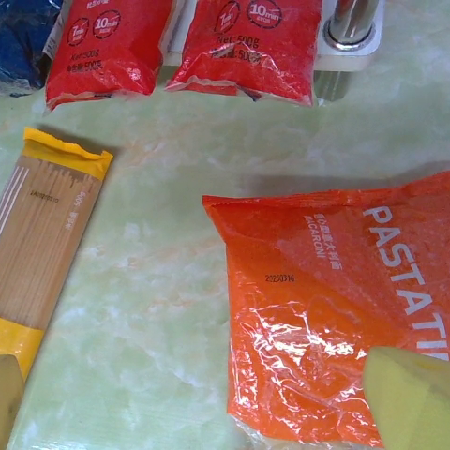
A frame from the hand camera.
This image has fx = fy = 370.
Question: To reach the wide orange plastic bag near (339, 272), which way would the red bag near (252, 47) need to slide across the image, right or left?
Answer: Right.

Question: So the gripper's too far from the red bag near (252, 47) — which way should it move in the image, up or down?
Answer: Up.

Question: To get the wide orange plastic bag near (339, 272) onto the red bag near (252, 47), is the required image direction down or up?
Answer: Up.

